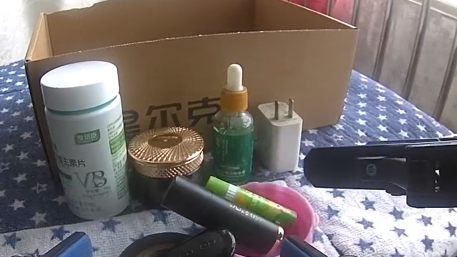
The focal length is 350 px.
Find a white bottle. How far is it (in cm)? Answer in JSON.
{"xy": [80, 93], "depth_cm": 19.1}
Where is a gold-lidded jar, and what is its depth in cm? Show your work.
Pixel: (160, 154)
Opposite edges: (133, 170), (202, 162)
Span in pixels = sqrt((202 - 133)^2 + (170 - 162)^2) = 69 px
True span ≈ 4.8 cm
Depth = focal length * true span / span in pixels = 350 * 4.8 / 69 = 24.3 cm
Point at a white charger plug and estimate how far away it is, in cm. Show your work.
Pixel: (279, 125)
Opposite edges: (278, 101), (278, 171)
Span in pixels = 171 - 101 = 70 px
True span ≈ 5.8 cm
Depth = focal length * true span / span in pixels = 350 * 5.8 / 70 = 29.0 cm
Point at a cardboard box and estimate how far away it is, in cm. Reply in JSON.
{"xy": [173, 47], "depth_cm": 25.2}
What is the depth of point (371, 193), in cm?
25.6
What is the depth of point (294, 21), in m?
0.394
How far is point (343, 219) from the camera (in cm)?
23.1
